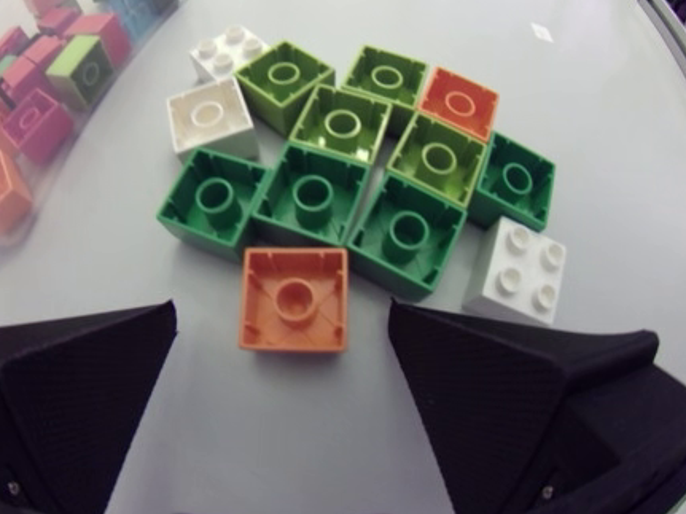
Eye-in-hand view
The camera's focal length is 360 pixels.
the surface at (104, 409) depth value: 5.9 centimeters
the orange brick at (295, 296) camera range: 11.0 centimeters
est. distance the orange brick at (295, 296) to the surface at (370, 279): 3.2 centimeters
the surface at (486, 242) camera range: 13.2 centimeters
